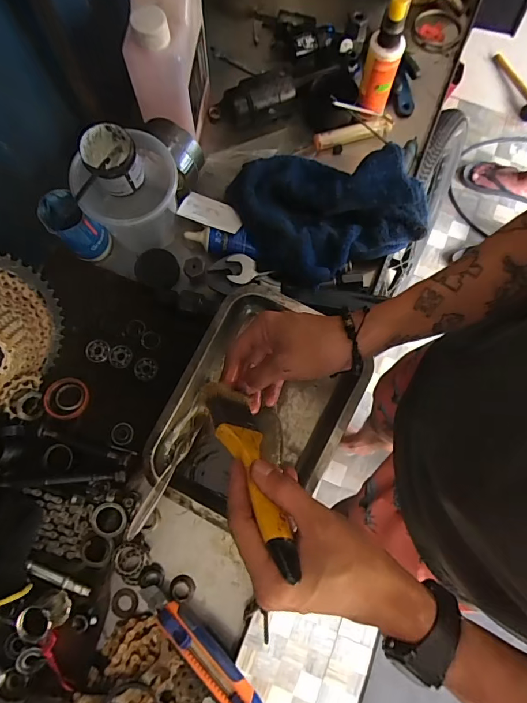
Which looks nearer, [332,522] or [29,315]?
[332,522]

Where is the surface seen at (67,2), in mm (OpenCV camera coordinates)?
(-193, -343, 392)

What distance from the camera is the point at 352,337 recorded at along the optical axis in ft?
1.120

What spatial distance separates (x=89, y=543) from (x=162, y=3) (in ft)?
1.894

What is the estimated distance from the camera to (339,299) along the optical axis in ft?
1.615

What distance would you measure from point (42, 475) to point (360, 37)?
0.726 meters

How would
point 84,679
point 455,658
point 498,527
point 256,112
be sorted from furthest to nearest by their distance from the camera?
point 256,112 > point 84,679 > point 498,527 > point 455,658

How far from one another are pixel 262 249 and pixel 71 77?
27.4cm

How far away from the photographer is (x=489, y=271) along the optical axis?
1.074ft

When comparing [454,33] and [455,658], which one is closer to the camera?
[455,658]

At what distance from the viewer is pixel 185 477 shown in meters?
0.466

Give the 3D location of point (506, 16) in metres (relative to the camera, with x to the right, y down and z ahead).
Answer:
(0.543, -0.747, 0.890)

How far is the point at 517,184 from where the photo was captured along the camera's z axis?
1542 mm

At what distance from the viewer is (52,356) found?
0.493 metres

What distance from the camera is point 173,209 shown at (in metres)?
0.499

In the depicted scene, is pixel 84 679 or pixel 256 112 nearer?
pixel 84 679

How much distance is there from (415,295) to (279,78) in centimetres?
39.1

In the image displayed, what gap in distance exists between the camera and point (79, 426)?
0.471 meters

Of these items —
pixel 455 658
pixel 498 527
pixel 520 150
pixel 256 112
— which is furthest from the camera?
pixel 520 150

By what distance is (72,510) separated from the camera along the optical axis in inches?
17.95

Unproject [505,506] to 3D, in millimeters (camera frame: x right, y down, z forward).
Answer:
(175, 112, 288)

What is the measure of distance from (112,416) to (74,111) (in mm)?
354

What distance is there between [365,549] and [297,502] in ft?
0.190
